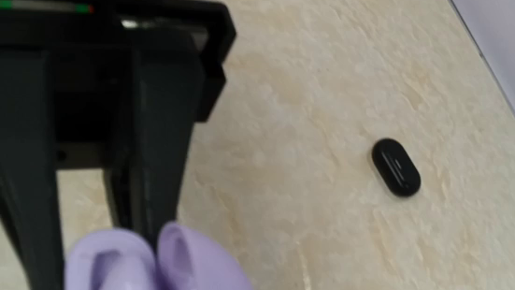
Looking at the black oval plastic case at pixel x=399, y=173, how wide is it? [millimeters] 35mm
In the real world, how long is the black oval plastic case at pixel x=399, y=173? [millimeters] 66mm
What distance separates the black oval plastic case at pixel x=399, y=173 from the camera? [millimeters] 476mm
